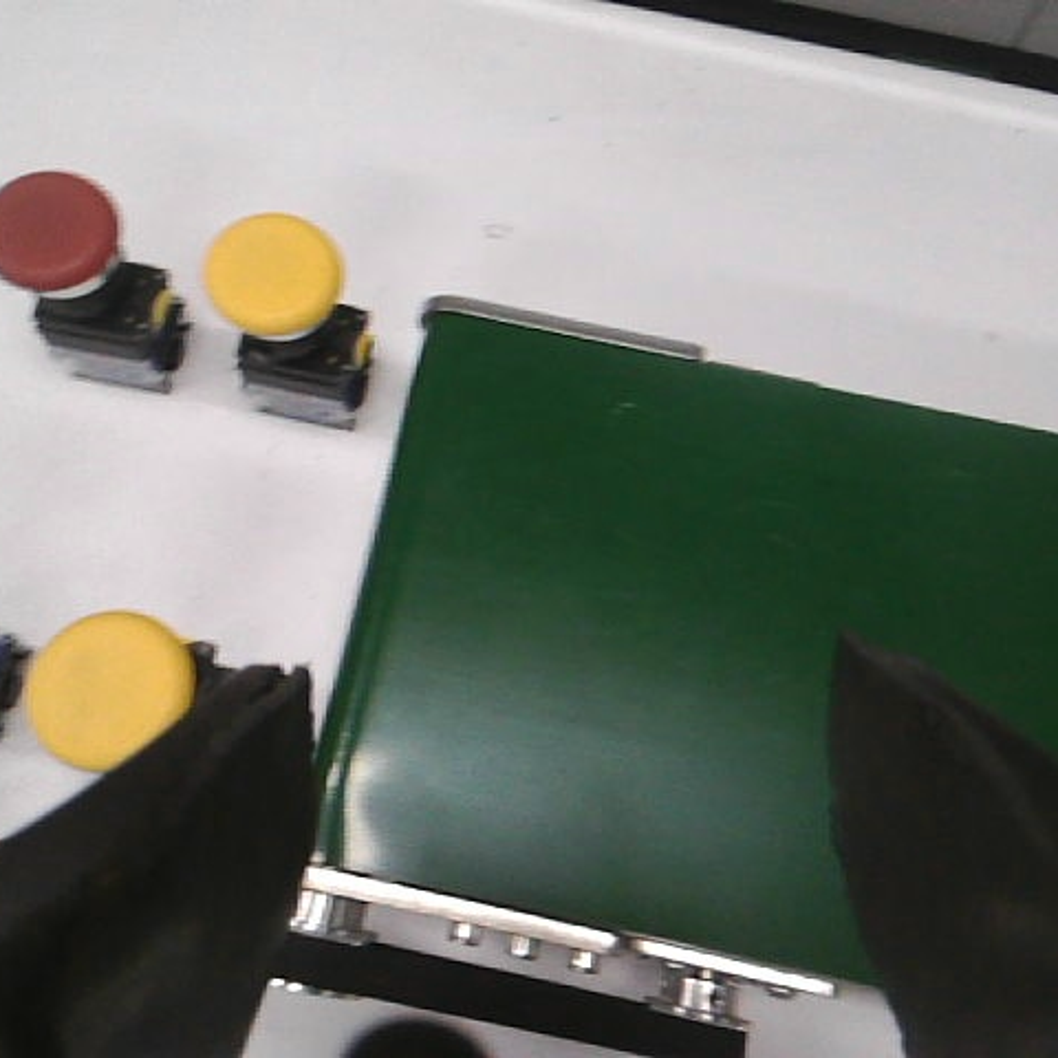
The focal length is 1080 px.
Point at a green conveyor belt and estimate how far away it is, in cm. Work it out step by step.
Position in the image: (633, 541)
Edge pixels: (763, 960), (879, 401)
Apparent size = sqrt((879 - 763)**2 + (960 - 401)**2) = 571 px
Physical size ~ 14.7 cm
Depth = focal length * physical size / apparent size = 1080 * 14.7 / 571 = 27.8 cm
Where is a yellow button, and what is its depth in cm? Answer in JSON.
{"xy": [113, 677], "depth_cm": 25.9}
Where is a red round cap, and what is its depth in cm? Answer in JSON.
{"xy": [49, 230], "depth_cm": 30.4}
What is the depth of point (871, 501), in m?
0.291
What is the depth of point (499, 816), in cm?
25.8
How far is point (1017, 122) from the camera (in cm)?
42.5
